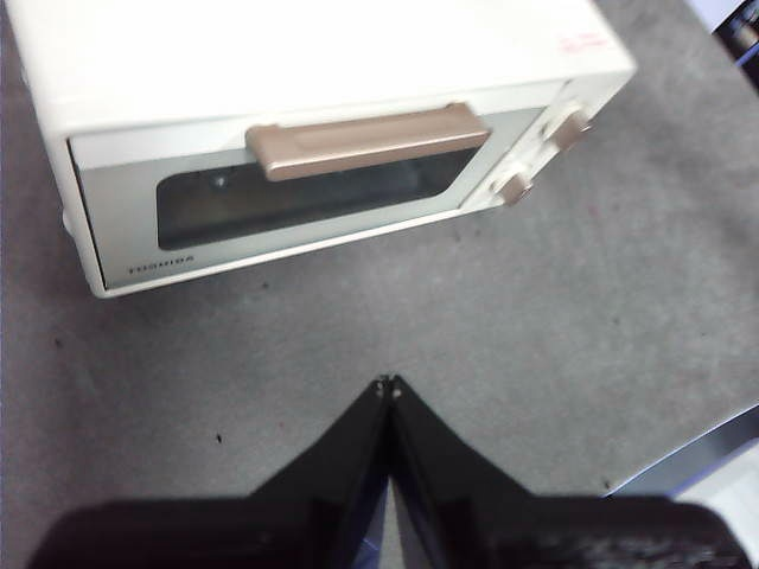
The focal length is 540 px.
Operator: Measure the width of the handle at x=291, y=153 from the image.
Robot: 2.5 cm
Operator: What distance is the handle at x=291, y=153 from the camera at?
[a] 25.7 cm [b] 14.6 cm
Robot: a
